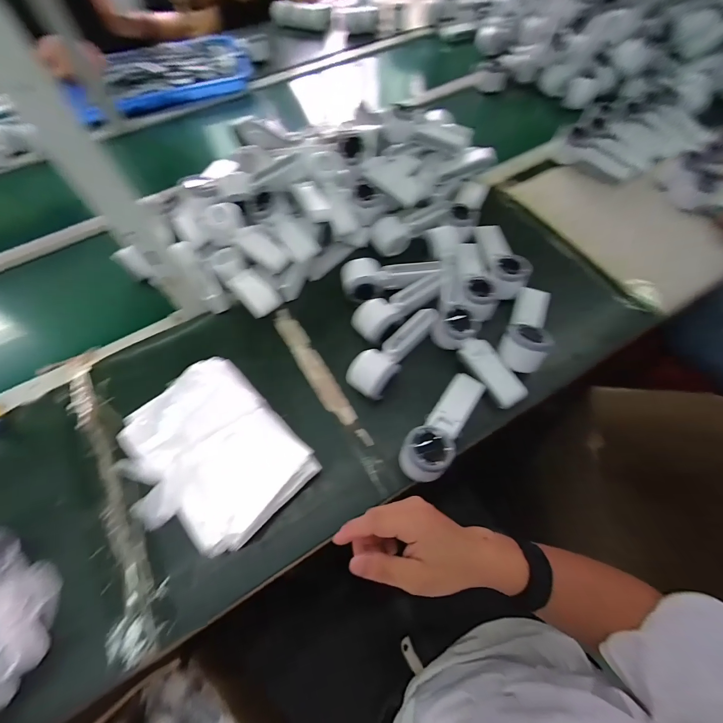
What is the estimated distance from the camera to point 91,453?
0.471 metres

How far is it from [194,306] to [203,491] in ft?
1.063

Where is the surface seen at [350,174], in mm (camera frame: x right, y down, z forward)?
(-21, -338, 611)

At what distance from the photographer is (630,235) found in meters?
0.644

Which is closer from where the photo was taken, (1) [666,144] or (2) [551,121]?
(1) [666,144]

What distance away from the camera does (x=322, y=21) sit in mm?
1114

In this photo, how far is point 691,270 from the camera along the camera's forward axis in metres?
0.526

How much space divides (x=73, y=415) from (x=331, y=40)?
53.65 inches

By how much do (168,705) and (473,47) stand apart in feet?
5.762

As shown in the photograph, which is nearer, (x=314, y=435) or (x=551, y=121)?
(x=314, y=435)

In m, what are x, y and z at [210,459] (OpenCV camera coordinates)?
(-0.184, 0.120, 0.411)

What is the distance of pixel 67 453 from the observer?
47.7cm

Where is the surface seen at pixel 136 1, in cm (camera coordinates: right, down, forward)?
(-57.5, -91.9, 86.2)

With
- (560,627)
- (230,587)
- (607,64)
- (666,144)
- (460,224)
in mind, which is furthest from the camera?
(607,64)

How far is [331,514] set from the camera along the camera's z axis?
44.0cm

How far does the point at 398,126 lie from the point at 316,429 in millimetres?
574

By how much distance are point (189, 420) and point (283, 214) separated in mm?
379

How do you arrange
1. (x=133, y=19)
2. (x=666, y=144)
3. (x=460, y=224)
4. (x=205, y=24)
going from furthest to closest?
(x=205, y=24)
(x=133, y=19)
(x=666, y=144)
(x=460, y=224)

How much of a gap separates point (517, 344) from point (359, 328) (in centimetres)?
22.9

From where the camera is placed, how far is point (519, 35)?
90.0 centimetres

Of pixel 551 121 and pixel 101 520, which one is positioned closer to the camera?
pixel 101 520

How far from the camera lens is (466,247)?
0.592 metres

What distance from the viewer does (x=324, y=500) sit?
444 mm
